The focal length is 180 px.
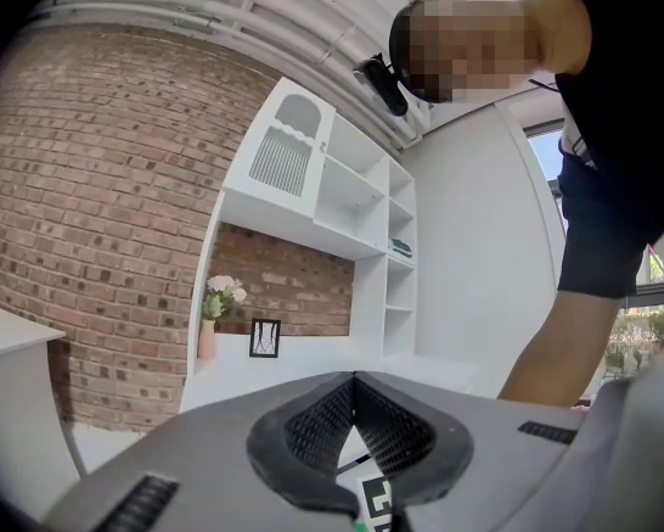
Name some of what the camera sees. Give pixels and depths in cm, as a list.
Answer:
- white counter (316, 362): 77.2 cm

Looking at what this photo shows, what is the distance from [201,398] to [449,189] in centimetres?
188.4

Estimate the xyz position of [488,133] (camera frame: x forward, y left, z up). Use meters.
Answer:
(1.089, -1.329, 1.220)

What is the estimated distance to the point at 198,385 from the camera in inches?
13.75

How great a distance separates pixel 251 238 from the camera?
0.862 meters

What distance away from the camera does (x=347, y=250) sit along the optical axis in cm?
94.0

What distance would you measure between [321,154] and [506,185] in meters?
1.324

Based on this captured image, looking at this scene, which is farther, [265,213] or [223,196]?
[265,213]

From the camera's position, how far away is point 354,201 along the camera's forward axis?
1.096 metres

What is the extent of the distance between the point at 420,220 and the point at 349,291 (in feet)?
3.076

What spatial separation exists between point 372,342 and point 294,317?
42.0 cm

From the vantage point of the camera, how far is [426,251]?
1.377 metres

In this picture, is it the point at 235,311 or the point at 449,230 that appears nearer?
the point at 235,311

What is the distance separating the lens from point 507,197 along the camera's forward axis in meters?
0.924

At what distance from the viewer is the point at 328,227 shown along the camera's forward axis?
2.367 feet

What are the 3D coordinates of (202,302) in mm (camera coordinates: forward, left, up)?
(609, 480, -127)

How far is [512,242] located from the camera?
861mm

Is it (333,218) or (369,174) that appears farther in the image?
(369,174)
